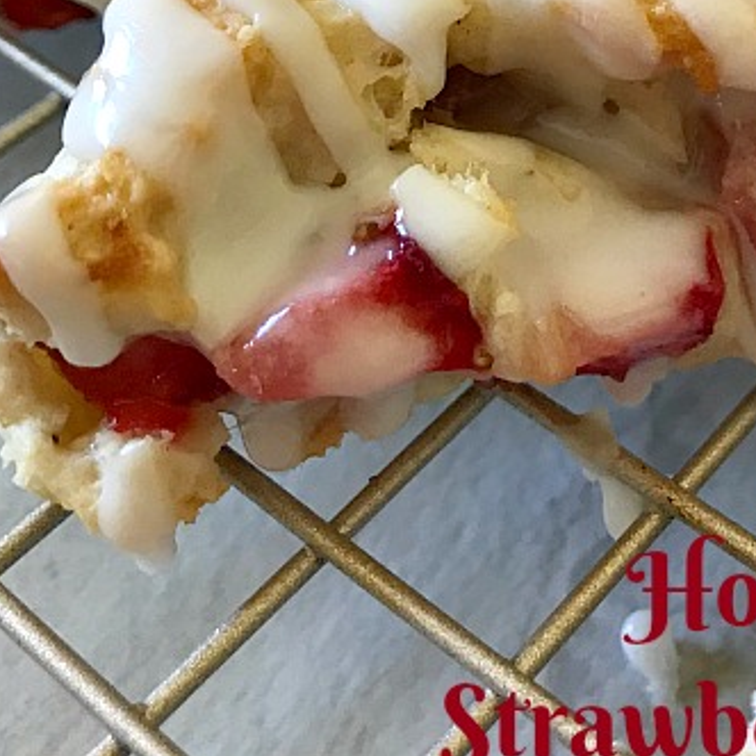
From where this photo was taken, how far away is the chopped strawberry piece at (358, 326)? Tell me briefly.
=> 25.1 cm.
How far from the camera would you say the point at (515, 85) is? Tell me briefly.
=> Somewhere near 27.4 cm.
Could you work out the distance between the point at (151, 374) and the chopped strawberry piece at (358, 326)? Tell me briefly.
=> Roughly 2.1 cm.
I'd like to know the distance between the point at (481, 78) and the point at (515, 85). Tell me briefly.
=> I get 0.3 cm.
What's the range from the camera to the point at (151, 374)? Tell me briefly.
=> I'd estimate 25.9 cm.
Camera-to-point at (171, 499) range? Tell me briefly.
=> Its depth is about 25.8 cm.
